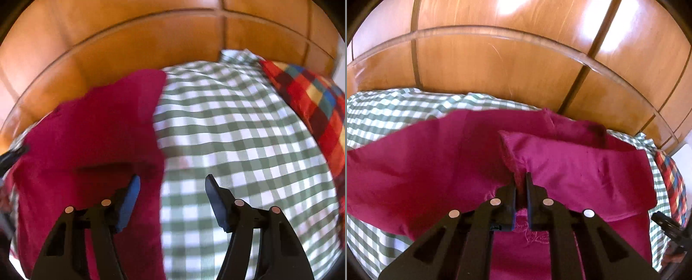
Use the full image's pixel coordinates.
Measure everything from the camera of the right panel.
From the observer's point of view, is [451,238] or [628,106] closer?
[451,238]

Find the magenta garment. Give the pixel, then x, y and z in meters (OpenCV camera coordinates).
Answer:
[433, 168], at (-0.100, 0.027, 0.130)

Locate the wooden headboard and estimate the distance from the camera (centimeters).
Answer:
(498,64), 24.2 centimeters

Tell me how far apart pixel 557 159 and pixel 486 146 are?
3.35 inches

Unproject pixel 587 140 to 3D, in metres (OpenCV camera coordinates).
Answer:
(0.126, -0.008, 0.222)

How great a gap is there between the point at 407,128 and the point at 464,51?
19.1 centimetres

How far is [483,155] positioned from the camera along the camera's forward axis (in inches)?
5.88

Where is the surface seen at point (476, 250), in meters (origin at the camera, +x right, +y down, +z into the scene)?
(-0.018, 0.045, 0.041)

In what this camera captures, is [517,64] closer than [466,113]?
No

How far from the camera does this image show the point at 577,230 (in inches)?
2.45

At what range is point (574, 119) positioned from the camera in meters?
0.353

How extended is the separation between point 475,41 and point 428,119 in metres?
0.179

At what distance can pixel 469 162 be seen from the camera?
14.2 centimetres

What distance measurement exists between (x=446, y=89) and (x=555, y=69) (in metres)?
0.266

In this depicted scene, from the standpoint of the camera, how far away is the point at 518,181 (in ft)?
0.359

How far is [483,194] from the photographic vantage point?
0.125 meters

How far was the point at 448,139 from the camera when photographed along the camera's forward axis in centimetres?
15.2

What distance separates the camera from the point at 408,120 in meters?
0.164
